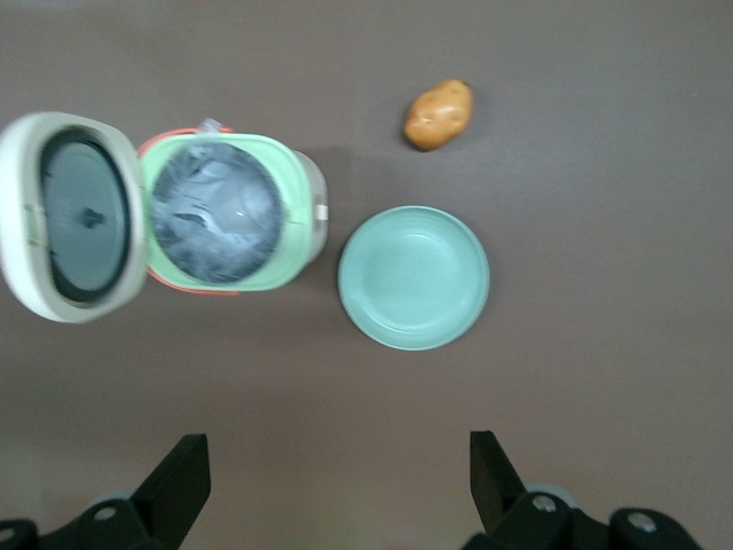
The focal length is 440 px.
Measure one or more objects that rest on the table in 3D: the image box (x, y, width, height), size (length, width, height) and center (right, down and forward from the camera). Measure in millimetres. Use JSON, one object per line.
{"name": "turquoise plate", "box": [339, 206, 151, 145], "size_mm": [198, 193, 21], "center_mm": [64, 5, 610]}

